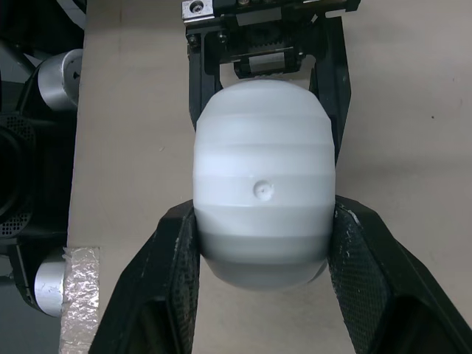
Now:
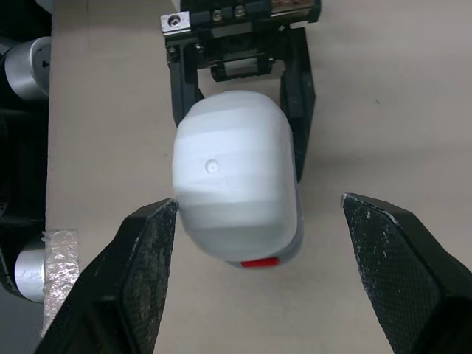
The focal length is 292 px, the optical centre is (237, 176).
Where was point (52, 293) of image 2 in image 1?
[70, 314]
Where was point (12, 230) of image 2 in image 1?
[35, 241]
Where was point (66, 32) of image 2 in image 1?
[97, 43]
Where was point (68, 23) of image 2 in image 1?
[101, 34]
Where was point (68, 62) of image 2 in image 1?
[98, 72]
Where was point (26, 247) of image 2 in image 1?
[47, 259]
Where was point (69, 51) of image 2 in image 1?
[100, 61]
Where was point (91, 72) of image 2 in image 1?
[120, 83]
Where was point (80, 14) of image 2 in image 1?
[113, 24]
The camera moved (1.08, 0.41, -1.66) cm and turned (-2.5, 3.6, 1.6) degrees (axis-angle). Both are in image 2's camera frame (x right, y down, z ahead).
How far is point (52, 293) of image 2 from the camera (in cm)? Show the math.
Same point in image 1: (70, 314)
Lens distortion: small
With the camera's turn undone = (70, 314) rotated by (2.5, -3.6, -1.6) degrees = (52, 309)
Shift in y = 309 - 293 = 16 px
Pixels from centre = 309 - 176 = 133 px
Depth = (focal length × move down - pixels from centre × move ahead) / shift = (292 × 0.41 - 133 × (-1.66)) / 16 = (119.72 - (-220.78)) / 16 = 340.5 / 16 = 21.3 cm
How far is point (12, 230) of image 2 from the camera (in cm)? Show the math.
Same point in image 1: (35, 241)
Lens distortion: small
With the camera's turn undone = (35, 241) rotated by (2.5, -3.6, -1.6) degrees = (11, 237)
Shift in y = 237 - 230 = 7 px, too small to triangulate
Depth by eye ≈ 30.6 cm
